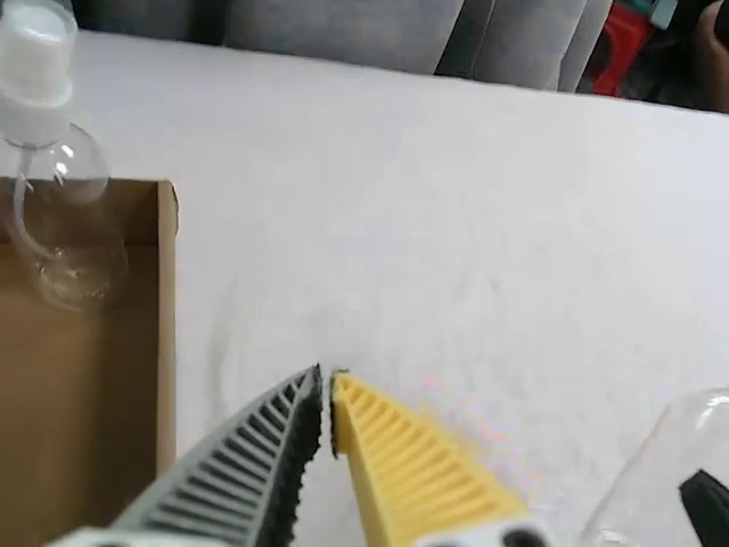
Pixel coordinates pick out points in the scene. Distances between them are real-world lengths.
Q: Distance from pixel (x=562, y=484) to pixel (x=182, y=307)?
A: 21.7 cm
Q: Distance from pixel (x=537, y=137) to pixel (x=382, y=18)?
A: 15.4 cm
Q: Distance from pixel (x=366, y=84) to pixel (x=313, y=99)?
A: 4.9 cm
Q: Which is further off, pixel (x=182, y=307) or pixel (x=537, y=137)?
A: Pixel (x=537, y=137)
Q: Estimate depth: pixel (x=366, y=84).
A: 40.7 cm
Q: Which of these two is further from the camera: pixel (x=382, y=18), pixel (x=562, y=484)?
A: Pixel (x=382, y=18)
